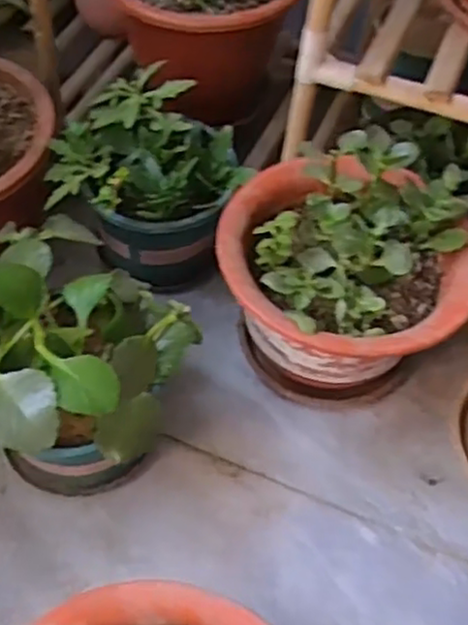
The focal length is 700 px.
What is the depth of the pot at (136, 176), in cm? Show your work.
Edge pixels: (62, 130), (209, 267)
True span ≈ 18.8 cm
Apparent span = √((209 - 62)² + (267 - 130)²) = 201 px
Depth = focal length · true span / apparent span = 700 · 18.8 / 201 = 65.5 cm
